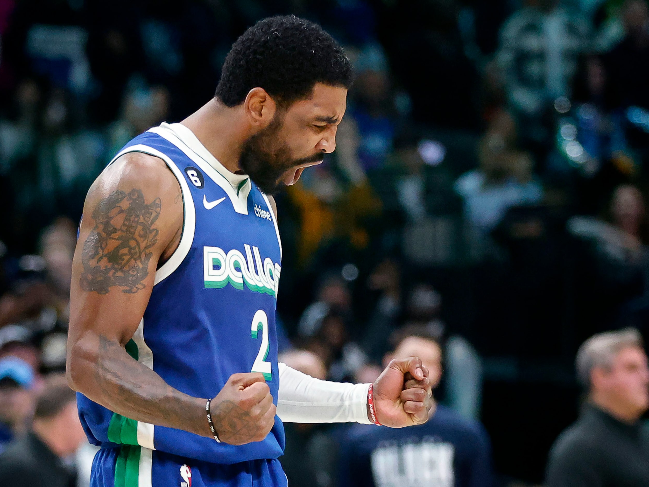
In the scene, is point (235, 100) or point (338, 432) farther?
point (338, 432)

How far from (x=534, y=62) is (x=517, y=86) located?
45 cm

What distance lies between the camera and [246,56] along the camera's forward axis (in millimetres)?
5270

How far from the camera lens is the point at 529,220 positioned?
15.9m

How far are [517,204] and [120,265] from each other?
12.0 metres

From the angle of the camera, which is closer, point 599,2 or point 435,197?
point 435,197

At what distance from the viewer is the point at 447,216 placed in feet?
56.8

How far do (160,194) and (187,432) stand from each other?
0.67m

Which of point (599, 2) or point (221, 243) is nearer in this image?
point (221, 243)

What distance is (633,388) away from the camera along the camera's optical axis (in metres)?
10.7

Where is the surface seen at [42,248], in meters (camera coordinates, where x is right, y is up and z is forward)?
(-2.91, -0.05, 18.07)

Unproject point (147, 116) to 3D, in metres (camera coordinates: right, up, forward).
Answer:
(-1.97, 1.41, 19.46)

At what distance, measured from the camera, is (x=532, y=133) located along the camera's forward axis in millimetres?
19101

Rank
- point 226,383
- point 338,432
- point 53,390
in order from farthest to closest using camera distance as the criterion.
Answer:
1. point 338,432
2. point 53,390
3. point 226,383

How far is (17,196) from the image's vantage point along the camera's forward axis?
63.8 ft

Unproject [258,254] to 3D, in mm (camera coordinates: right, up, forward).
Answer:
(-203, -32, 5360)

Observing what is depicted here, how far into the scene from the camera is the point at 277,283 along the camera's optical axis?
5.70 meters

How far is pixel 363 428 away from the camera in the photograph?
36.1 feet

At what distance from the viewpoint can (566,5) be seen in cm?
2221

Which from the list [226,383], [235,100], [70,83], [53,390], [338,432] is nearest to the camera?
[226,383]

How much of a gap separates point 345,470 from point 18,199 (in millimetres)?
9353

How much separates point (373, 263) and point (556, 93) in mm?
3693

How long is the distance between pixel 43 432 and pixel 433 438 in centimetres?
238
